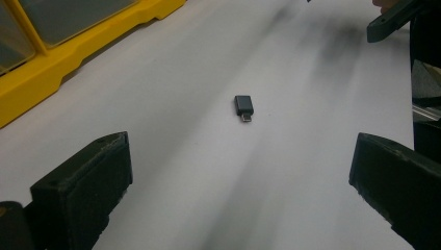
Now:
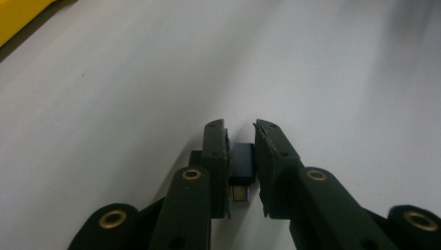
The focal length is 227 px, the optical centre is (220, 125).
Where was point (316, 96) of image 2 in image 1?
[282, 84]
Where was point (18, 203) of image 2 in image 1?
[120, 113]
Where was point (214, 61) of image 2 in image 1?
[227, 63]
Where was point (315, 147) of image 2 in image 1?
[281, 106]
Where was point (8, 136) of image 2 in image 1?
[112, 84]
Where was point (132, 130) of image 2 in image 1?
[182, 88]
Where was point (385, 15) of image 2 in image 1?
[320, 53]
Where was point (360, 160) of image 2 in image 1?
[304, 114]
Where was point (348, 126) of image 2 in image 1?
[299, 99]
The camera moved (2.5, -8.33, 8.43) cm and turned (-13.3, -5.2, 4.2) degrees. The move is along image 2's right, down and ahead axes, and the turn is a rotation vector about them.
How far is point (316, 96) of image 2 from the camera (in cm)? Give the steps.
Match in image 1: (282, 84)
Lens distortion: small
Corrected for the turn = (282, 84) rotated by (13.3, 5.2, -4.2) degrees = (305, 18)
Shift in y = 18 - 96 = -78 px
Pixels from centre = 18 - 125 = -107 px
Depth = (focal length * move down - pixels from centre * move ahead) / shift = (227 * (-8.33) - (-107) * 8.43) / (-78) = (-1890.91 - (-902.01)) / (-78) = -988.9 / (-78) = 12.7 cm
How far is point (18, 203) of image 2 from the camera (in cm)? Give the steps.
Match in image 1: (120, 113)
Lens distortion: small
Corrected for the turn = (120, 113) rotated by (13.3, 5.2, -4.2) degrees = (138, 67)
Shift in y = 67 - 203 = -136 px
Pixels from centre = 67 - 125 = -58 px
Depth = (focal length * move down - pixels from centre * move ahead) / shift = (227 * (-8.33) - (-58) * 8.43) / (-136) = (-1890.91 - (-488.94)) / (-136) = -1401.97 / (-136) = 10.3 cm
